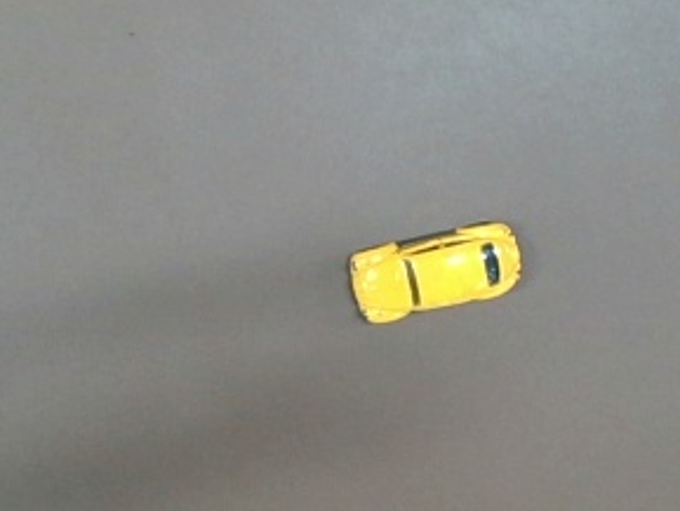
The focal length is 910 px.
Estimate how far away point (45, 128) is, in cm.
57.9
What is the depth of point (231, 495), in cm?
62.0
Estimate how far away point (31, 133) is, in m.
0.580
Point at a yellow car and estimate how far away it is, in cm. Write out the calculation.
Pixel: (464, 264)
Endpoints: (353, 290), (518, 253)
Size in the image = sqrt((518 - 353)^2 + (290 - 253)^2) = 169 px
True size: about 10.5 cm
Depth = focal length * true size / size in the image = 910 * 10.5 / 169 = 56.5 cm
